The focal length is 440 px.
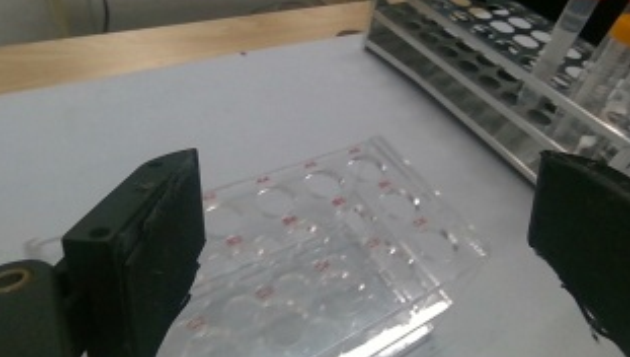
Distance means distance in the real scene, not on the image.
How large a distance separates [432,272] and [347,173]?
0.058 m

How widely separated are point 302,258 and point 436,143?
211mm

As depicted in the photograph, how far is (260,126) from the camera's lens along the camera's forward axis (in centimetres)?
32.4

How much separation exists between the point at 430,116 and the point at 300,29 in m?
0.200

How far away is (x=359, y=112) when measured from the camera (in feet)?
1.165

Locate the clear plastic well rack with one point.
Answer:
(319,268)

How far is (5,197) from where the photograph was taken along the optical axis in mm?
246

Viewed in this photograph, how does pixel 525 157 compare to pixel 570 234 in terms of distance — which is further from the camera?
pixel 525 157

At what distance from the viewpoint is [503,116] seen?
1.104ft

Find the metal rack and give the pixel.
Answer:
[458,37]

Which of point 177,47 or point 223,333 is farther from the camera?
point 177,47

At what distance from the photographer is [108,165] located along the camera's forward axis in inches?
10.83

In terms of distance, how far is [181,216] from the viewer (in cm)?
8.3

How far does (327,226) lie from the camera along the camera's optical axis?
0.177 m

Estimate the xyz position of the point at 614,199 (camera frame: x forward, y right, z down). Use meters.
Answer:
(0.075, 0.052, 0.004)

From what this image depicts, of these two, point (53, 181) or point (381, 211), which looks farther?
point (53, 181)

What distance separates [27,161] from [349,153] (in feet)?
0.650

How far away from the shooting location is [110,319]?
0.067 metres

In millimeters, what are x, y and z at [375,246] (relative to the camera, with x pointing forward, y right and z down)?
(174, 24, 27)
